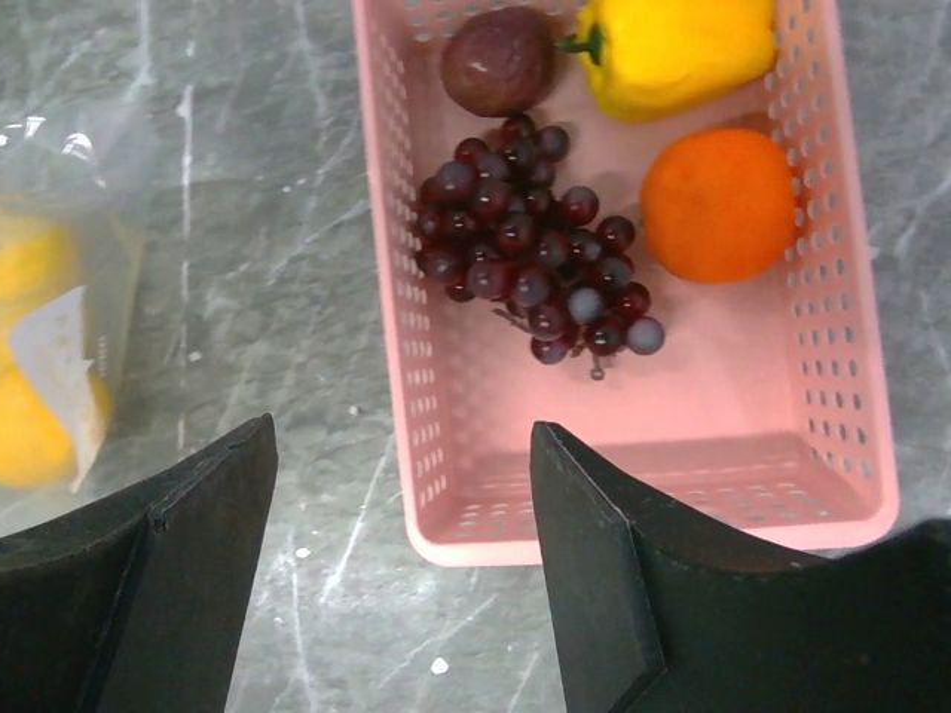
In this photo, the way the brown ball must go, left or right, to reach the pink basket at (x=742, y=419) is right.
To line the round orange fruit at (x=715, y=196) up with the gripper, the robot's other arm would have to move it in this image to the left.
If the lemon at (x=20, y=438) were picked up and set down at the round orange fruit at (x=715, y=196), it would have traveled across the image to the right.
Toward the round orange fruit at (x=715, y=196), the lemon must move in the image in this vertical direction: up.
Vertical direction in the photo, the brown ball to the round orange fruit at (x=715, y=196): down.
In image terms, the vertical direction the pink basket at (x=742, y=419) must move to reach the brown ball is up.
